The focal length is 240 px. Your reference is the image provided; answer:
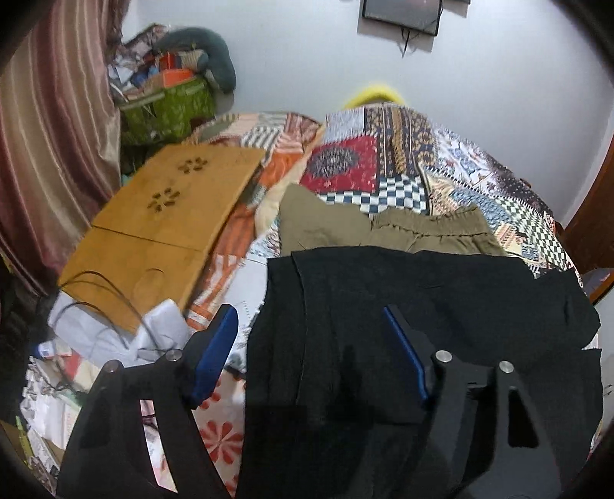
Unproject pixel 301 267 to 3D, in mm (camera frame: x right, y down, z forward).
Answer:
(-6, 18, 223)

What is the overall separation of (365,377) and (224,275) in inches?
11.58

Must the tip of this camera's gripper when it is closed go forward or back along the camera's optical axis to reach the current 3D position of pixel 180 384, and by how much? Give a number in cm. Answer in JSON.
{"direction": "back", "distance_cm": 7.2}

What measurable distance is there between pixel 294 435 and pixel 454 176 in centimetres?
54.6

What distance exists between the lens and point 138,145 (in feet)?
3.506

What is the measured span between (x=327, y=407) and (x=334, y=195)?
332mm

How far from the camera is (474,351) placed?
166mm

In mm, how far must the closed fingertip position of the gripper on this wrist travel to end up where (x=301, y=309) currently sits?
62

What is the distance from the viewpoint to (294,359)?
16.3cm

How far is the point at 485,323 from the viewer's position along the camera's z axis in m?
0.180

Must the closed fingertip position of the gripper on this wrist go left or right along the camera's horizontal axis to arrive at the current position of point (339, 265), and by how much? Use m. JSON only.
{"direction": "right", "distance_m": 0.031}

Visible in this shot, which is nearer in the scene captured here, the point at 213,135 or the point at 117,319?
the point at 117,319

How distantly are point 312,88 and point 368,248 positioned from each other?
4.230ft

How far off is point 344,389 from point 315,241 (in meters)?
0.167

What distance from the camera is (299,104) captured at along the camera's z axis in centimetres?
123.9

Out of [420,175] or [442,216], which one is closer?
[442,216]

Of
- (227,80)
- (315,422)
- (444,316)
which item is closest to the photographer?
(315,422)

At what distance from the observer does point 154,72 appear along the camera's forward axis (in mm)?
802

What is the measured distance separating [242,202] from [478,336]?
19.49 inches

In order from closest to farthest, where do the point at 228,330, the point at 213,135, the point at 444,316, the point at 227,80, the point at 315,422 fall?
1. the point at 228,330
2. the point at 315,422
3. the point at 444,316
4. the point at 213,135
5. the point at 227,80

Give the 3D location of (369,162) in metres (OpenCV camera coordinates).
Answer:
(0.125, -0.174, 0.446)

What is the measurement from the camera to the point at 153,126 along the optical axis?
95.3 cm

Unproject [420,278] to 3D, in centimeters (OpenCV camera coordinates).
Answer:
(11.6, 3.2, 22.3)

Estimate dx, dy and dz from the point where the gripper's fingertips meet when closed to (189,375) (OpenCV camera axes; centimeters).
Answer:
(-3.9, 0.7, -6.8)

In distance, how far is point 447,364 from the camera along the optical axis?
2.46 inches

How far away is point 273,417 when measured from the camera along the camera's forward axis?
14.7 cm
